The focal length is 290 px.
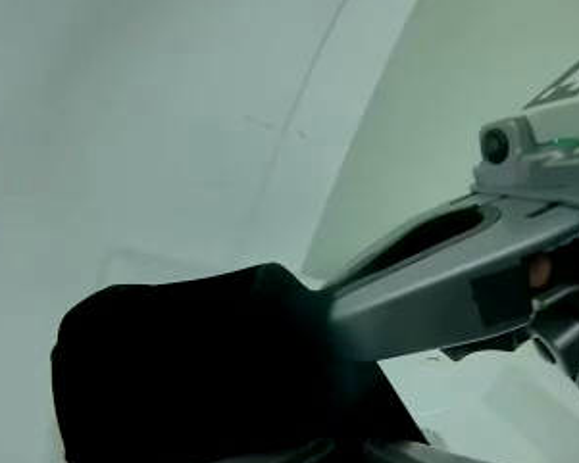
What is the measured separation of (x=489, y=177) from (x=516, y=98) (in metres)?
0.83

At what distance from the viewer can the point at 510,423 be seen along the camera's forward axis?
43.7cm

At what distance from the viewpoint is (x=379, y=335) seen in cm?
8.8

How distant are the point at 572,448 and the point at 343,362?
711 millimetres

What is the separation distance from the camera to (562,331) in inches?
3.21

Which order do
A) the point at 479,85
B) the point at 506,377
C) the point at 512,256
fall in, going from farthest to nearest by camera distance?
the point at 479,85 > the point at 506,377 > the point at 512,256

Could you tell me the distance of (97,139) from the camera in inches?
13.31

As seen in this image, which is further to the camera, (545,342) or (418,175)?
(418,175)

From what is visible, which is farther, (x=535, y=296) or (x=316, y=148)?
(x=316, y=148)

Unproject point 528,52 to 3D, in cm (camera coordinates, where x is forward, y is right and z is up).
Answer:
(63.1, 63.6, 55.9)

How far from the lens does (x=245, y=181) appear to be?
1.315 feet

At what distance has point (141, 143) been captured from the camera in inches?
13.97

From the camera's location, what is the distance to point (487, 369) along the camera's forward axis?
0.52 meters

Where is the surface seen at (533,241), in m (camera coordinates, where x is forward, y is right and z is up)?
(0.071, 0.074, 0.001)

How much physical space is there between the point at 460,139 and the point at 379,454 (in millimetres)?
757

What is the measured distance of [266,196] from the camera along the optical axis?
41.3 centimetres

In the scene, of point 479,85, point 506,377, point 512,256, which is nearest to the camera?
point 512,256

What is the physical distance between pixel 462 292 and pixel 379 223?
59.0 centimetres

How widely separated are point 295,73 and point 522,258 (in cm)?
38.3

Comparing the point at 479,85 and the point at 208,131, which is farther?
the point at 479,85

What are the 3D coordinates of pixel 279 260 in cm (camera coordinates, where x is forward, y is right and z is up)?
(44.1, -1.5, -4.3)

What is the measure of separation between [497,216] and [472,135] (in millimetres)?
713

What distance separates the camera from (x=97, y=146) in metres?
0.34
